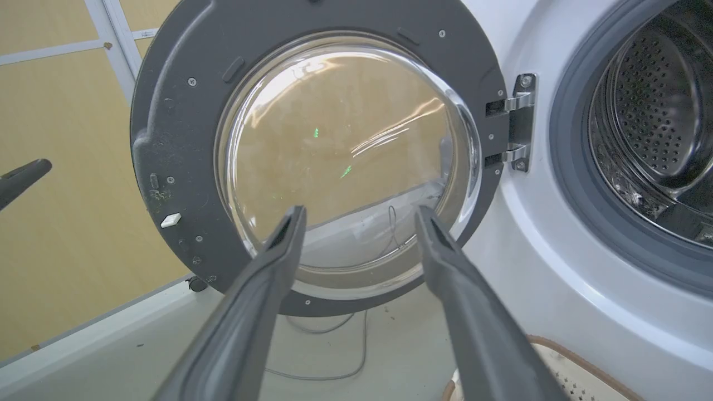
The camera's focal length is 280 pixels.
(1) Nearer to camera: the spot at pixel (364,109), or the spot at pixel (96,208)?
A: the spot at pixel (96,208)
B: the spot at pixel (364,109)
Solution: B
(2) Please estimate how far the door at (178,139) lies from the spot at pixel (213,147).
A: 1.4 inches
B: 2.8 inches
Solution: A
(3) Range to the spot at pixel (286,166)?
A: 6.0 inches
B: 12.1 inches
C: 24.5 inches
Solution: B
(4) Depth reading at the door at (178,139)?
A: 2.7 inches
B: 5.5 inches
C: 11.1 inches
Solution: C
